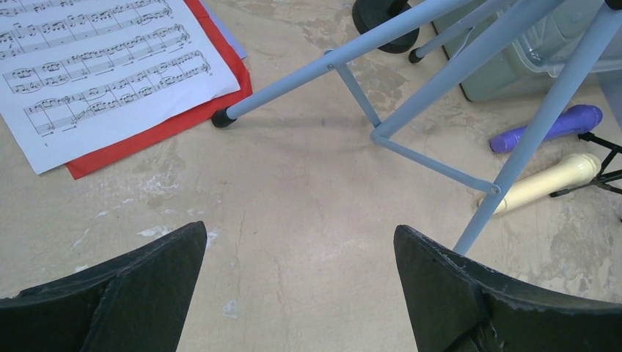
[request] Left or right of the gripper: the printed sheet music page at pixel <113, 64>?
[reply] left
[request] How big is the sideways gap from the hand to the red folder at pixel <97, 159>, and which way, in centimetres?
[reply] left by 19.9 centimeters
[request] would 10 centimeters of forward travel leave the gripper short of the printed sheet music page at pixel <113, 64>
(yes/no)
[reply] yes
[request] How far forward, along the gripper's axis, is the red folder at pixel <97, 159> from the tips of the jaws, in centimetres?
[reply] about 13.0 centimeters
